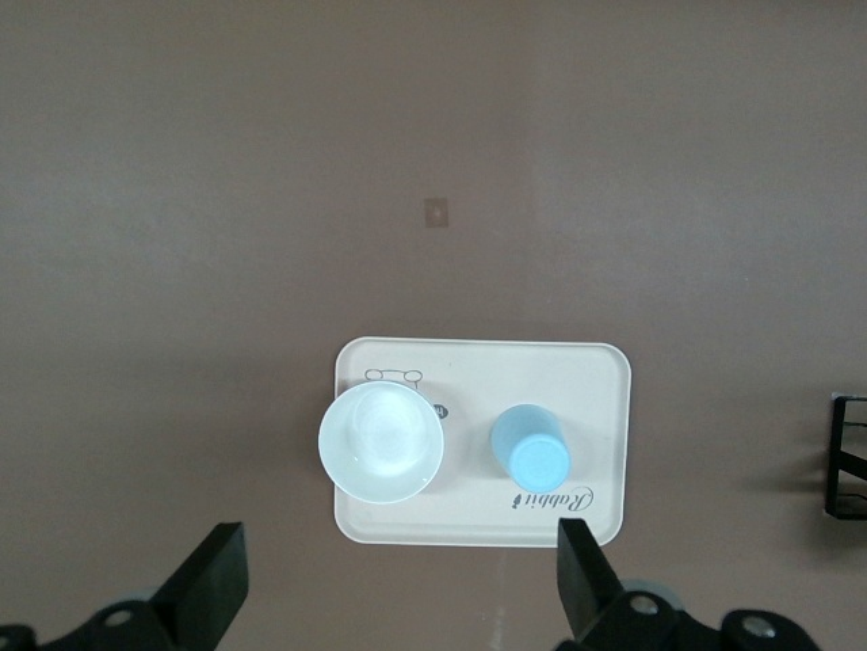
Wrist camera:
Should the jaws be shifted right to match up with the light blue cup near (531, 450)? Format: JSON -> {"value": true}
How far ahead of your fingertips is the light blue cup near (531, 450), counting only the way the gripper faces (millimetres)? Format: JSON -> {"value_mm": 303}
